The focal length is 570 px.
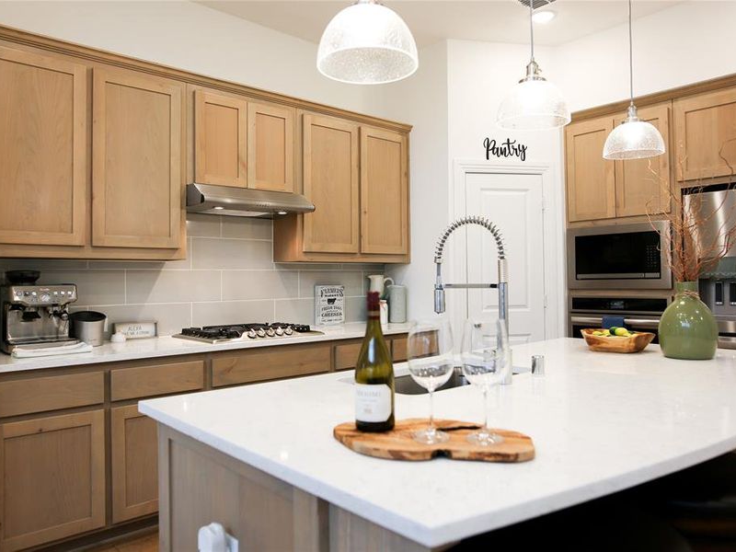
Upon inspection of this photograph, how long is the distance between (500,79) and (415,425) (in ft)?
11.7

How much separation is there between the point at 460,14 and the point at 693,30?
1475mm

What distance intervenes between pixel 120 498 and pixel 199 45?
267cm

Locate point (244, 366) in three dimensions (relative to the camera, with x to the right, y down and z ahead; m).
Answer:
(-0.66, 0.48, 3.03)

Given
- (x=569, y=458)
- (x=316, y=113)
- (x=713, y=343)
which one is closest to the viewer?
(x=569, y=458)

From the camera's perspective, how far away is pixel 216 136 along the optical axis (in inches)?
128

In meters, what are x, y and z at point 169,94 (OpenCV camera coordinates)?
(-1.07, -0.98, 3.07)

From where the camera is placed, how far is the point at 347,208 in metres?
3.92

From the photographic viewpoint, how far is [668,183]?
3561 mm

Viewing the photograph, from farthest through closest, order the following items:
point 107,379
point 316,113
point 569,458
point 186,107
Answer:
1. point 316,113
2. point 186,107
3. point 107,379
4. point 569,458

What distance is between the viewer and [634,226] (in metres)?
3.76

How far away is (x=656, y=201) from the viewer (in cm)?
364

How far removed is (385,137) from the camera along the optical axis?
4.18 metres

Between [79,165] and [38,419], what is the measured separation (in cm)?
119

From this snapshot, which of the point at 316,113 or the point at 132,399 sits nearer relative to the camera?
the point at 132,399

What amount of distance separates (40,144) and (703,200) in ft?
11.8

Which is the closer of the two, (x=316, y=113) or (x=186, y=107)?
(x=186, y=107)

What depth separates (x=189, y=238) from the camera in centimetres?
347

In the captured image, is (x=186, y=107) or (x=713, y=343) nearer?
(x=713, y=343)

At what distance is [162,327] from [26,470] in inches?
43.3

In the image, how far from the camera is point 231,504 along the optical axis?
4.10 ft

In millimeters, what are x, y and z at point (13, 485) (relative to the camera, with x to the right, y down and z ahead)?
(-1463, 864, 2366)

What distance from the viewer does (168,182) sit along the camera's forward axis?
3.06 m
